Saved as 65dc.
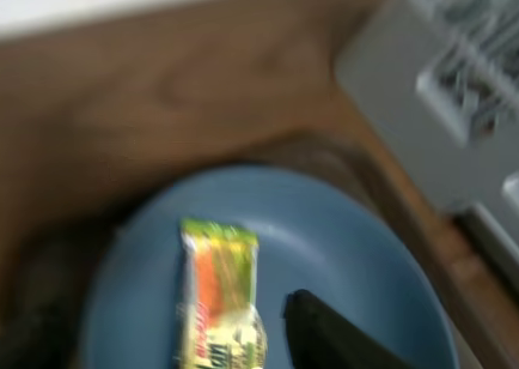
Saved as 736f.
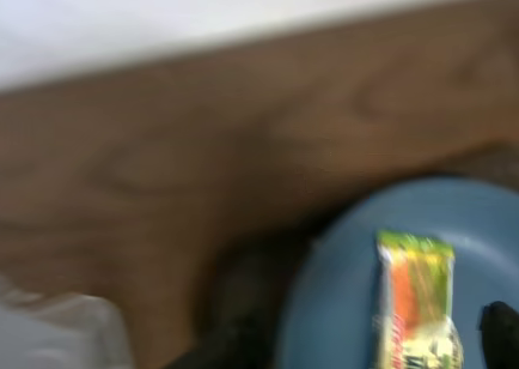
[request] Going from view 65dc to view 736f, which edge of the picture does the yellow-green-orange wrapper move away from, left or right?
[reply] left
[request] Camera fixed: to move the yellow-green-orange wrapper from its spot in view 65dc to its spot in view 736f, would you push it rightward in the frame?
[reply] yes
